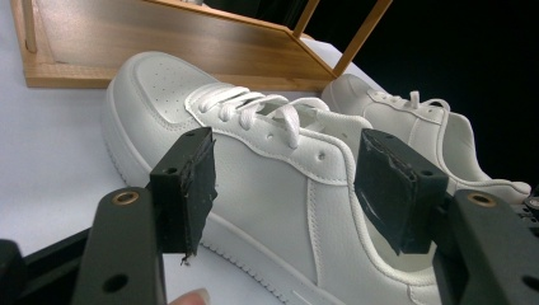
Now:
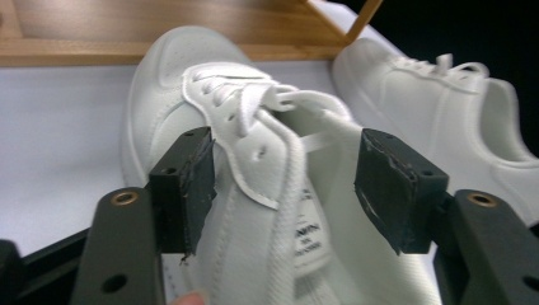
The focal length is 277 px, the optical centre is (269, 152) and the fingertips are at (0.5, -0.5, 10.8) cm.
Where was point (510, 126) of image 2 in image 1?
[469, 153]
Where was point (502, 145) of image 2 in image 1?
[464, 168]
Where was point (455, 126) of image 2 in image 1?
[425, 151]
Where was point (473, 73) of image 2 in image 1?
[437, 107]
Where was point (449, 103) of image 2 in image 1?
[419, 132]
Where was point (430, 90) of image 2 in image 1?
[404, 121]
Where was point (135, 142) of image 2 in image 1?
[142, 154]
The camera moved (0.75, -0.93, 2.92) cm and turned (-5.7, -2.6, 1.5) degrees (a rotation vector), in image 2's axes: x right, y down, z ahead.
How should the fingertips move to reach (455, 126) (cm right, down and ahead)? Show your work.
Same point in image 1: (425, 151)
Lens distortion: small, but there's too little parallax to triangulate reliably
Estimated depth ≈ 22.4 cm
Right of the camera ≈ 15.2 cm
Down from the camera ≈ -2.2 cm
From the fingertips = (right, down, depth) - fingertips = (15.2, -2.2, 22.4) - (0.5, -0.5, 10.8) = (14.7, -1.7, 11.6) cm
Between the fingers? no
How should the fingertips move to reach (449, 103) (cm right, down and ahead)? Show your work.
Same point in image 1: (419, 132)
Lens distortion: small
Without the rotation = (419, 132) rotated by (5.7, 2.6, -1.5) degrees = (437, 99)
Shift in x = 437 - 449 = -12 px
Pixels from centre = 437 - 269 = 168 px
Depth = (focal length · move right - pixels from centre · move ahead) / shift = (277 · 0.75 - 168 · 2.92) / (-12) = (207.75 - 490.56) / (-12) = -282.81 / (-12) = 23.6 cm
Right of the camera ≈ 15.5 cm
Down from the camera ≈ -4.2 cm
From the fingertips = (right, down, depth) - fingertips = (15.5, -4.2, 23.6) - (0.5, -0.5, 10.8) = (15.0, -3.7, 12.8) cm
Between the fingers? no
